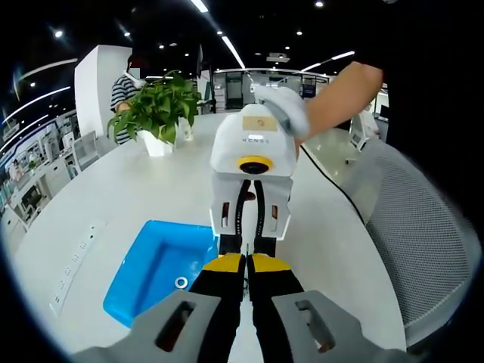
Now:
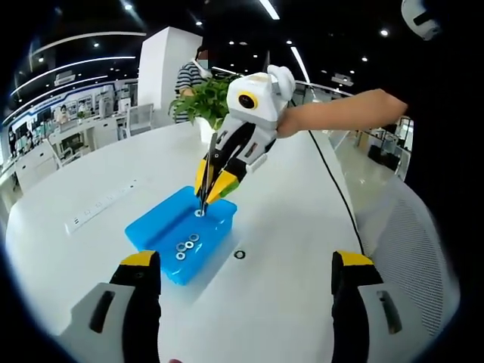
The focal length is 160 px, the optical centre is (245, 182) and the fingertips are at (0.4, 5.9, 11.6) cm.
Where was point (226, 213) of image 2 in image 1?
[208, 240]
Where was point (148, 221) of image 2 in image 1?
[123, 280]
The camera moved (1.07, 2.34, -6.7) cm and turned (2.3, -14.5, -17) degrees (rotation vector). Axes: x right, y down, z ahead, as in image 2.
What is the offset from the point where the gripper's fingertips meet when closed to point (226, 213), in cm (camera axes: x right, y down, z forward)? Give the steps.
Same point in image 1: (208, 240)
Lens distortion: small
Corrected for the turn = (208, 240) rotated by (-2.3, 14.5, 17) degrees = (233, 238)
Shift in y = 238 - 213 = 25 px
Pixels from centre = 238 - 182 = 56 px
Depth = (focal length * move down - pixels from centre * move ahead) / shift = (160 * 2.34 - 56 * (-6.7)) / 25 = (374.4 - (-375.2)) / 25 = 749.6 / 25 = 30.0 cm
Right of the camera: about -3.6 cm
Down from the camera: about 6.0 cm
Offset = (right, down, depth) - fingertips = (-3.6, 6.0, 30.0) - (0.4, 5.9, 11.6) = (-4.0, 0.1, 18.4) cm
Would closing now pinch that exact spot? no
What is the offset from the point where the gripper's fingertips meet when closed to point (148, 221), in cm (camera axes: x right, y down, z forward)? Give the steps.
Same point in image 1: (123, 280)
Lens distortion: too large to triangulate
Estimated depth: about 23.2 cm
Right of the camera: about -16.5 cm
Down from the camera: about 6.7 cm
Offset = (right, down, depth) - fingertips = (-16.5, 6.7, 23.2) - (0.4, 5.9, 11.6) = (-16.9, 0.8, 11.6) cm
Would closing now pinch that exact spot? no
